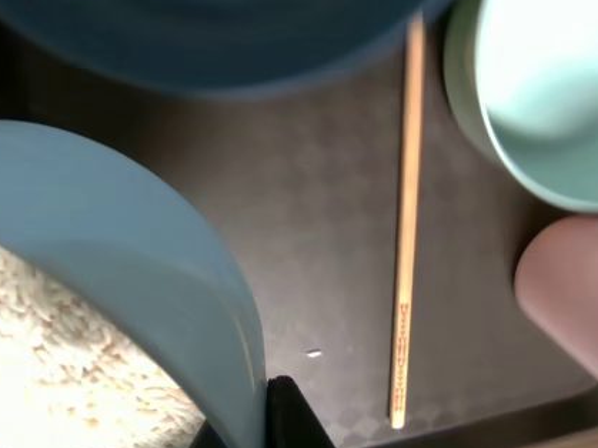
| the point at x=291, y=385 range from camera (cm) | 8.7 |
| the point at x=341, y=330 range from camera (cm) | 23.0 |
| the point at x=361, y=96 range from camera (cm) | 20.2 |
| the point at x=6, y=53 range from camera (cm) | 16.9 |
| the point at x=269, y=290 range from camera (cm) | 21.7 |
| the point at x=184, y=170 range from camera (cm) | 19.5 |
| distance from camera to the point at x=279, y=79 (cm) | 14.4 |
